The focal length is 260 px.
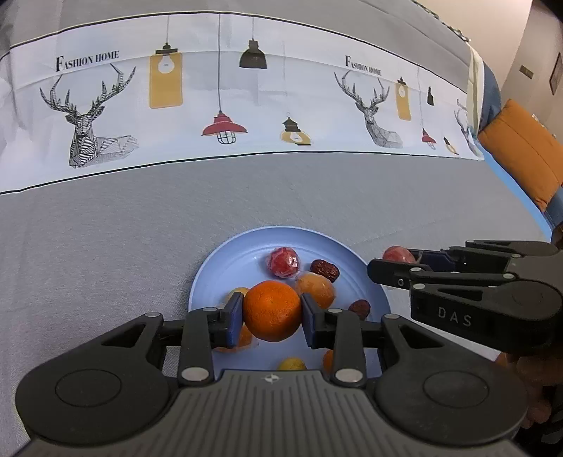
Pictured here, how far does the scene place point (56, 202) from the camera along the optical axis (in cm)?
26.5

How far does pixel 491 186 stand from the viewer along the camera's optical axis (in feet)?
2.107

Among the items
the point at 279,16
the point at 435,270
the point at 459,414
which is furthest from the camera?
the point at 279,16

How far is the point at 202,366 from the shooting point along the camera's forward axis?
64mm

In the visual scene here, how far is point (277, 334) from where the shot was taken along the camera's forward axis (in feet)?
0.426

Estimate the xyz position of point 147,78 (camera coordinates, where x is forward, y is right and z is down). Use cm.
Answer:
(36.3, -22.3, -27.6)

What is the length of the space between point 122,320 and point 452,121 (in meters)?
1.089

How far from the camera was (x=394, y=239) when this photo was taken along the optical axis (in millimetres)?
357

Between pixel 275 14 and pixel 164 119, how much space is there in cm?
31.6

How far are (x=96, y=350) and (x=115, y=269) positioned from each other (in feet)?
0.683

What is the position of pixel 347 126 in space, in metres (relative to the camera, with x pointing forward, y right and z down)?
(0.537, 0.163, -0.243)

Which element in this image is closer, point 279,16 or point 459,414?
point 459,414

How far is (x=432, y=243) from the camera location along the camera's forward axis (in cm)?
37.1

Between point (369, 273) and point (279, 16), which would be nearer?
point (369, 273)

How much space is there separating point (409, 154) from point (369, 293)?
481 mm

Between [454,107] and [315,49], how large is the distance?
0.669m

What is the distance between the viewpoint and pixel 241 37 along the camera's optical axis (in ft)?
1.296

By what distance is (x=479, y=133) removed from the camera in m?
0.955

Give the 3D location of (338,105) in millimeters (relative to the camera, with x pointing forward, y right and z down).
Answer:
(527, 144, -290)

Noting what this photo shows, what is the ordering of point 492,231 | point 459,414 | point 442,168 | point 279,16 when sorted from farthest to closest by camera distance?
1. point 442,168
2. point 492,231
3. point 279,16
4. point 459,414

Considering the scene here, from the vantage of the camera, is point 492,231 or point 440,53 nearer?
point 492,231

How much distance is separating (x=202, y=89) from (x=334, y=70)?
0.994 ft

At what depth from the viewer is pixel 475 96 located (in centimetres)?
80.4
